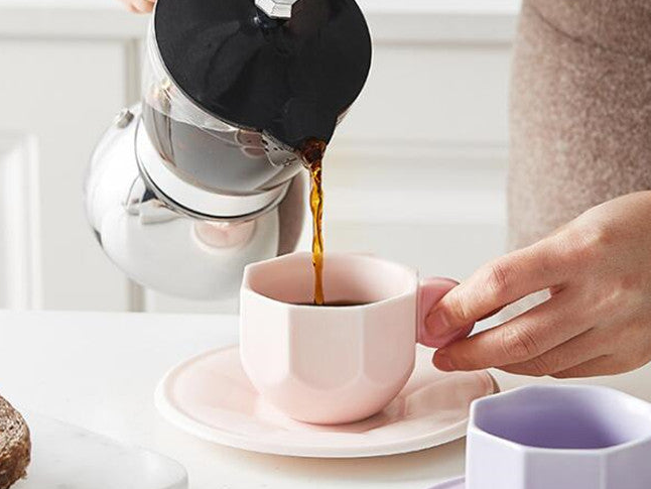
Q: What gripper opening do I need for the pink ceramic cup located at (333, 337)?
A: 7.8 cm
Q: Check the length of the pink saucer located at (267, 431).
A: 14.2 cm
